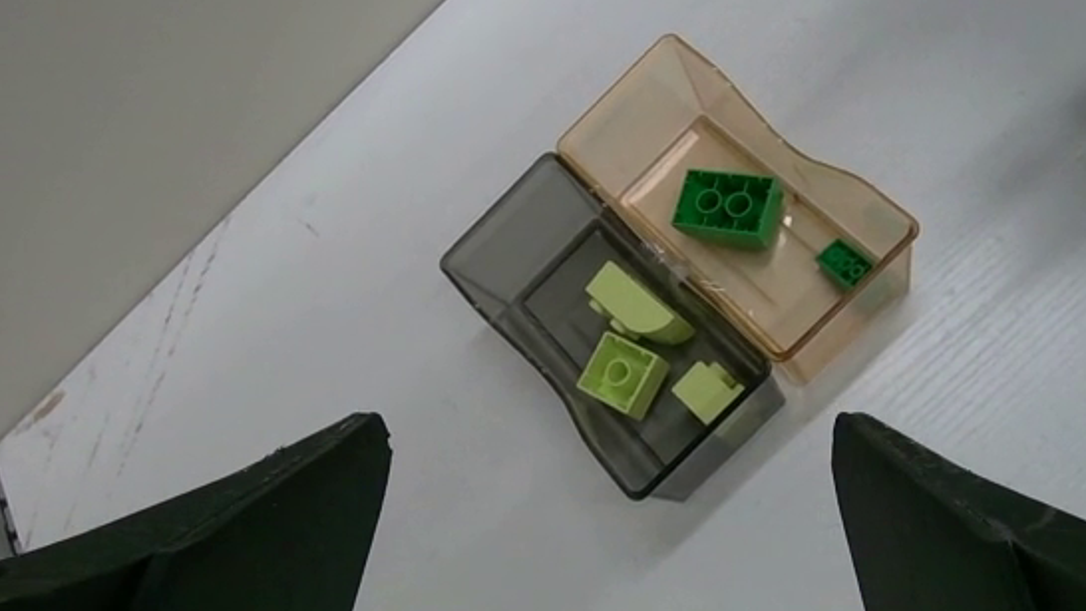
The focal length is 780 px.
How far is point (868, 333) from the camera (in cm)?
36.7
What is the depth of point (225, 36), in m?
0.454
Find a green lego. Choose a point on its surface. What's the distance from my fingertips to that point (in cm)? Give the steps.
Where the fingertips would meet: pixel (603, 430), depth ~ 14.9 cm
Green lego: pixel (723, 209), depth ~ 38.8 cm
Forward = object depth - fingertip depth = 38.8 - 14.9 = 23.9 cm
Right of the fingertips ~ 5.0 cm
Down from the fingertips ~ -8.4 cm
Total distance = sqrt(forward**2 + right**2 + down**2) = sqrt(23.9**2 + 5.0**2 + (-8.4)**2) = 25.8 cm
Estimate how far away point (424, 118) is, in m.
0.499
